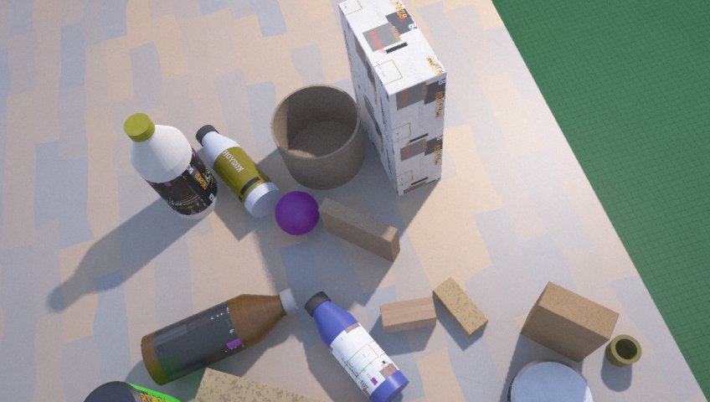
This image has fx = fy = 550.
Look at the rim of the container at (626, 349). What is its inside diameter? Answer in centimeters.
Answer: 2
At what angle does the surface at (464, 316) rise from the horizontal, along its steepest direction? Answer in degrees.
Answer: 0
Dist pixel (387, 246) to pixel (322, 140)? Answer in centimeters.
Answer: 21
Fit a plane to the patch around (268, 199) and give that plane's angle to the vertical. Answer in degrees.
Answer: 0
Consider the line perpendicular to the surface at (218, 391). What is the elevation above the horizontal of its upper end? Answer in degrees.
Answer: 90
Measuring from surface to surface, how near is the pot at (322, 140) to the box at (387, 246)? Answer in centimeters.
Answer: 5
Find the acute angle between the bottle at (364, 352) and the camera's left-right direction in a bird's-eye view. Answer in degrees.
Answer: 50
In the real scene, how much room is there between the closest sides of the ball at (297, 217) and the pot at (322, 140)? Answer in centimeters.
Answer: 2
